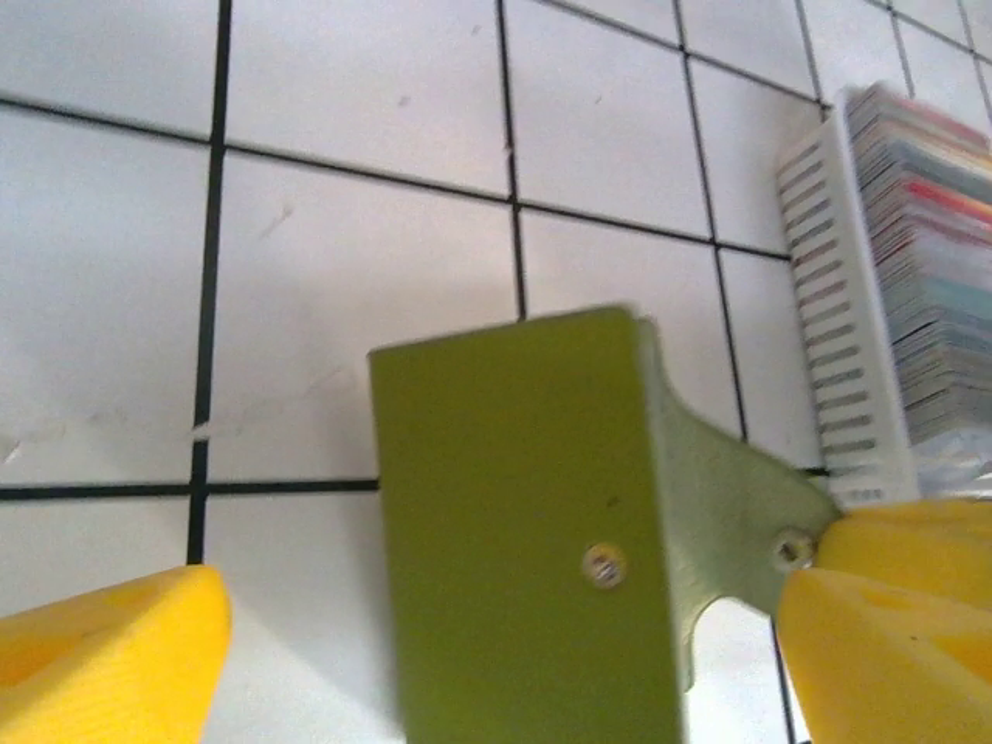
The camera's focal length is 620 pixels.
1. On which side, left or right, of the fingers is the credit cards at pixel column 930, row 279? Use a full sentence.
To reach the credit cards at pixel column 930, row 279, the hand has to go right.
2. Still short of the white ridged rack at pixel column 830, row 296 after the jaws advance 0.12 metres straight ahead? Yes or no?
Yes.
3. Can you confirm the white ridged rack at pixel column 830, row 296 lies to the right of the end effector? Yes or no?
Yes.
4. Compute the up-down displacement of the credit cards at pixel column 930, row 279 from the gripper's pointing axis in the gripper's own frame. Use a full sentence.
The end-effector-frame vertical offset from the gripper line to the credit cards at pixel column 930, row 279 comes out to 0.002 metres up.
